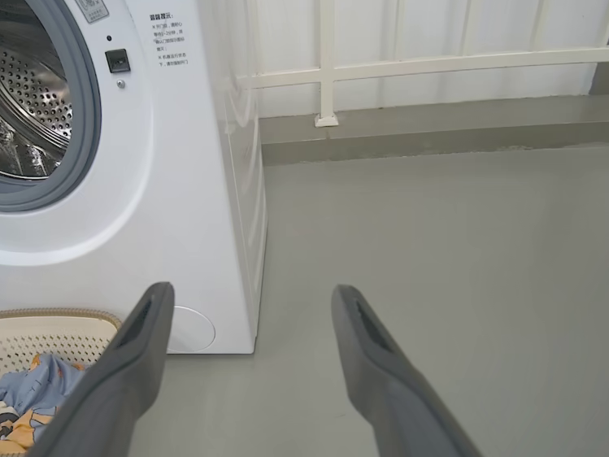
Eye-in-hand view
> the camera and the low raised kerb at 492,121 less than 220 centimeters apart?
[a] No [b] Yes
b
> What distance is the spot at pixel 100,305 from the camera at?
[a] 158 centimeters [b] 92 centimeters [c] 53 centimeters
c
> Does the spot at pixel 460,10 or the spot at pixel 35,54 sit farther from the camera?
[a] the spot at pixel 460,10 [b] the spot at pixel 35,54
a
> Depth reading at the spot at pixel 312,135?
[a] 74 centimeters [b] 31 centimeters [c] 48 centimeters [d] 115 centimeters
d
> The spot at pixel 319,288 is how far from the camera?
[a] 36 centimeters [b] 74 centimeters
b
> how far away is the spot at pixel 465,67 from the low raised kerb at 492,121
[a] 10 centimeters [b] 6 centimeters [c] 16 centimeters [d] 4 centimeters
c
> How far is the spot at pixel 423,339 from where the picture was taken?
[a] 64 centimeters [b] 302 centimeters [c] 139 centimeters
a
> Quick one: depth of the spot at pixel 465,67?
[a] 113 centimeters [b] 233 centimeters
a
